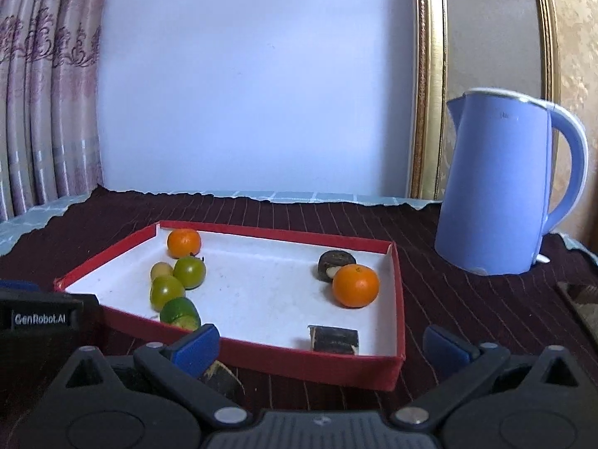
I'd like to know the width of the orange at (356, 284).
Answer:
1.6 in.
